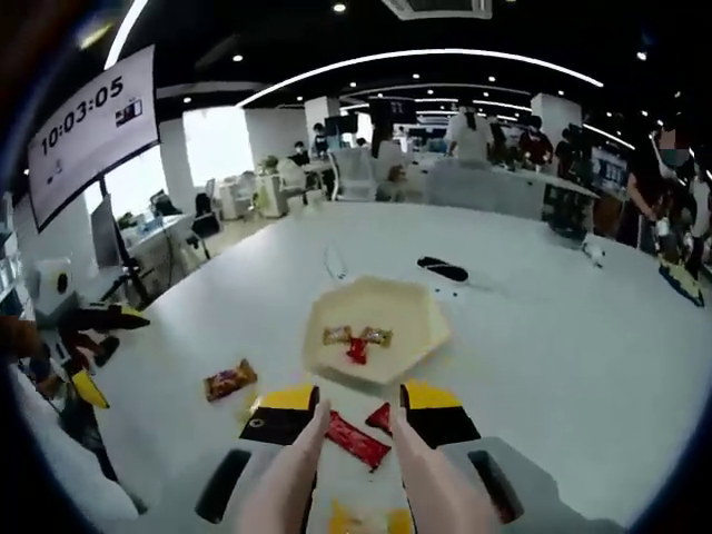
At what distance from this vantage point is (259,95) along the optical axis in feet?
12.141

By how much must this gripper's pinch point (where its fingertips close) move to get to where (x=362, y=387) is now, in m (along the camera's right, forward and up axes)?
(-0.009, 0.145, -0.086)

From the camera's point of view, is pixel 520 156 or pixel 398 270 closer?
pixel 398 270

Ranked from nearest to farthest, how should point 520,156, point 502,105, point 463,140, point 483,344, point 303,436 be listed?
point 303,436, point 483,344, point 463,140, point 520,156, point 502,105

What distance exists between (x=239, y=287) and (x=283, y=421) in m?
0.506

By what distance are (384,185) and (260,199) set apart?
8.985ft

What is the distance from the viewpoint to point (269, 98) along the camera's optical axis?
449.3 centimetres

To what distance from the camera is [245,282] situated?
20.73 inches

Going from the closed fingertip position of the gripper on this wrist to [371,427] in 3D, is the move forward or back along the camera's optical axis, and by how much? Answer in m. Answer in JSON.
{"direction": "forward", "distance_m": 0.096}

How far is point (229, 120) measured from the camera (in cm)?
396.3

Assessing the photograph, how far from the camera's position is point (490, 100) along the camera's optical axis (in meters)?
4.126

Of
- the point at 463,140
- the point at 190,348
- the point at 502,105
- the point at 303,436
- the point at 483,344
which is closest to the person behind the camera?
the point at 303,436

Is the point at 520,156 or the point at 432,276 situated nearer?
the point at 432,276

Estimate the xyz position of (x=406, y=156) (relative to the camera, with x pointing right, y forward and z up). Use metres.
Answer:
(0.477, 2.189, 1.238)

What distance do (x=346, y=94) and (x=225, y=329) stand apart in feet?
22.213

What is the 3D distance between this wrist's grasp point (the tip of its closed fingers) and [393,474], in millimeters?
152

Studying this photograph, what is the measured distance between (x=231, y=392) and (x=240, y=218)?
4692mm

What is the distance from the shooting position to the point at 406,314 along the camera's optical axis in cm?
37.2

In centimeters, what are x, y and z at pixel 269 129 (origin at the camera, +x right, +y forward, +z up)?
(-235.5, 492.6, 379.0)

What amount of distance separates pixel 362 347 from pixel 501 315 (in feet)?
0.803

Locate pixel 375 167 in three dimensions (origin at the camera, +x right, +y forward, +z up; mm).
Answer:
(134, 1964, 976)

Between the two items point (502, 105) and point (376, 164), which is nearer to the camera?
point (376, 164)

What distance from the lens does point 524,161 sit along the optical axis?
2391 mm

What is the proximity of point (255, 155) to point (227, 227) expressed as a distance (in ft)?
7.496

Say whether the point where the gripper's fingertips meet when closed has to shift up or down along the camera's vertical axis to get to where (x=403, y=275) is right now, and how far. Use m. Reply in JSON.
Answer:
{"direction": "up", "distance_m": 0.056}

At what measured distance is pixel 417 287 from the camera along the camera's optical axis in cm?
39.2

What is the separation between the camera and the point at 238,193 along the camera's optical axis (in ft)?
13.055
